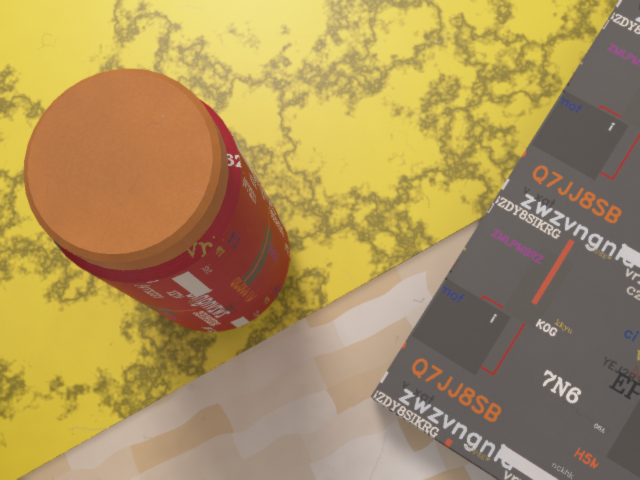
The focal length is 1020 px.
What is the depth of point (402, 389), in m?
0.379
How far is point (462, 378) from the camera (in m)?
0.377
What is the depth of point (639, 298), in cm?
37.7
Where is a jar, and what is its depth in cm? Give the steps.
Pixel: (156, 199)
Opposite edges: (91, 273), (230, 134)
Span in the image = sqrt((230 - 91)^2 + (273 - 134)^2) = 197 px
Real span: about 5.8 cm
Distance from the camera = focal length * real span / span in the image = 1020 * 5.8 / 197 = 30.0 cm
